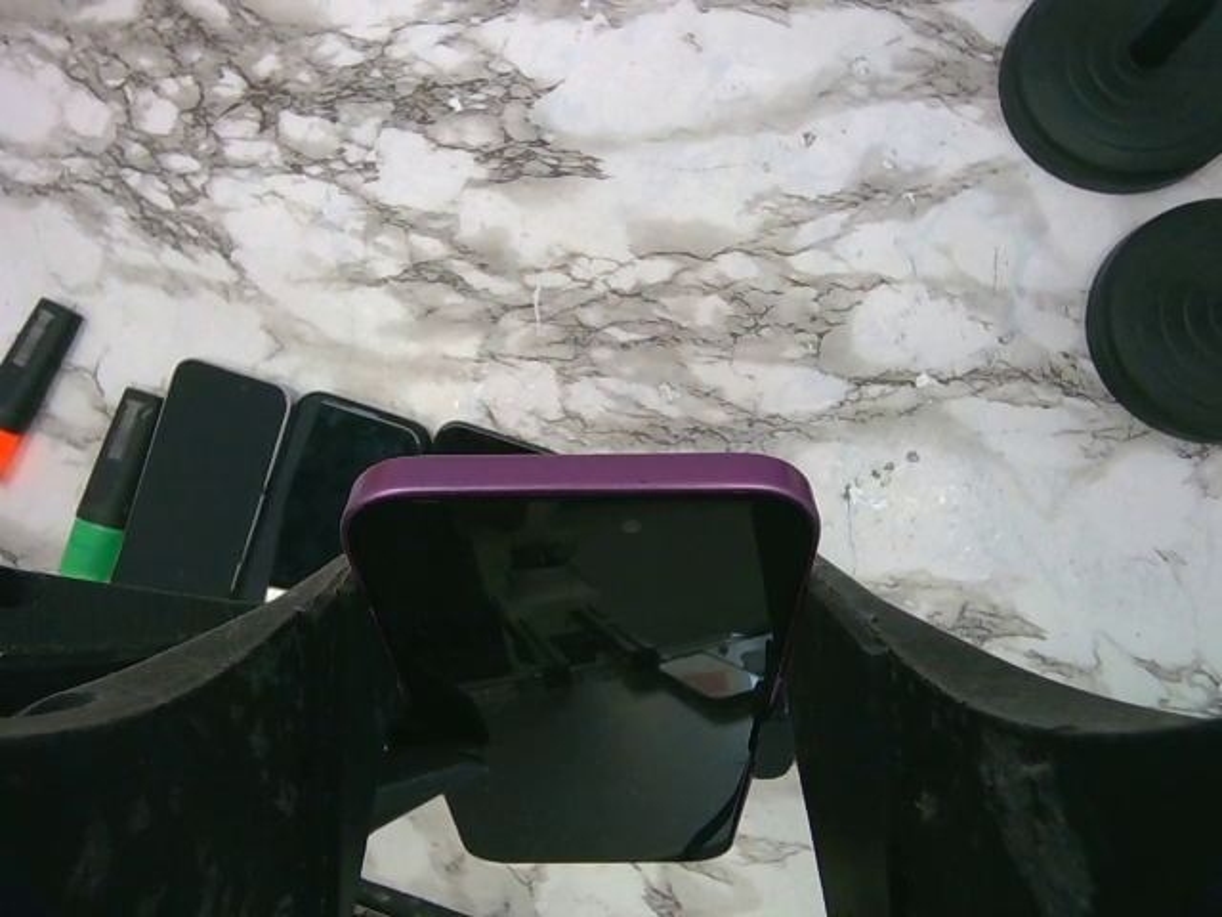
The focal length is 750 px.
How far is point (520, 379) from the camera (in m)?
0.382
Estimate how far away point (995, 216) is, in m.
0.361
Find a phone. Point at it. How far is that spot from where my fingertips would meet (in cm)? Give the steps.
Where the fingertips would meet: at (587, 562), depth ≈ 14.9 cm
Phone: at (541, 587), depth ≈ 11.7 cm
Forward = object depth - fingertip depth = 11.7 - 14.9 = -3.2 cm
Right of the fingertips ≈ -0.6 cm
Down from the fingertips ≈ 0.0 cm
Straight-line distance = √(forward² + right² + down²) = √((-3.2)² + (-0.6)² + 0.0²) = 3.3 cm
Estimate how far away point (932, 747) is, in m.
0.073
